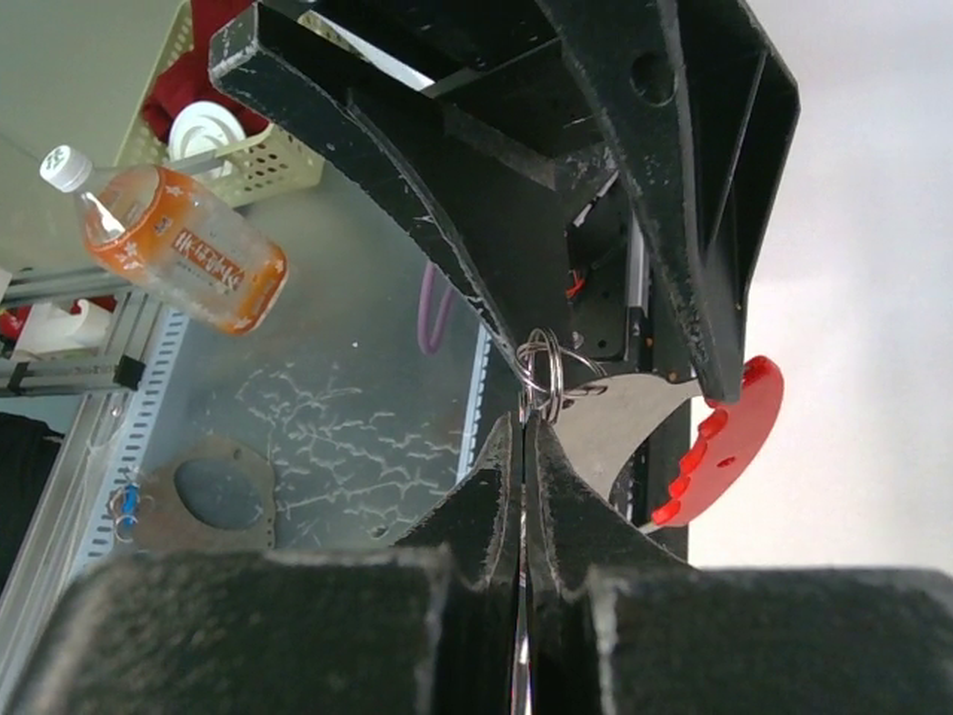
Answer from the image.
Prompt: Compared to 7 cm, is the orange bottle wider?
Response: Yes

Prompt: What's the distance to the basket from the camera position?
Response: About 63.0 cm

